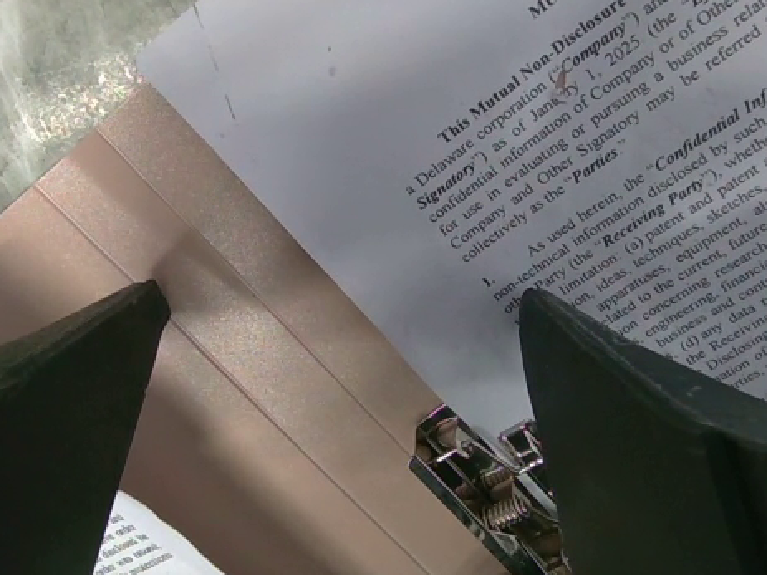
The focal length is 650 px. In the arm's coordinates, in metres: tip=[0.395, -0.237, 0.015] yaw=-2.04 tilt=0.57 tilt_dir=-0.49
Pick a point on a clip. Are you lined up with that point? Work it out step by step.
Clip: pixel (486, 481)
Spot straight below the gripper: (336, 296)
Offset right in the picture ≈ 0.037 m
Offset up in the picture ≈ -0.049 m
Picture right, in the arm's axes = (cos(yaw), sin(yaw)) = (cos(-2.04), sin(-2.04)) = (-0.452, -0.892)
Picture up, in the arm's axes = (-sin(yaw), cos(yaw)) = (0.892, -0.452)
Move = offset right · picture right + offset up · picture up = 0.037 · (-0.452, -0.892) + (-0.049) · (0.892, -0.452) = (-0.060, -0.011) m
New position = tip + move = (0.395, -0.237) + (-0.060, -0.011) = (0.335, -0.248) m
Length of the move = √((-0.060)² + (-0.011)²) = 0.061 m
Lined up (within 0.02 m)? 0.061 ≥ 0.02, so no
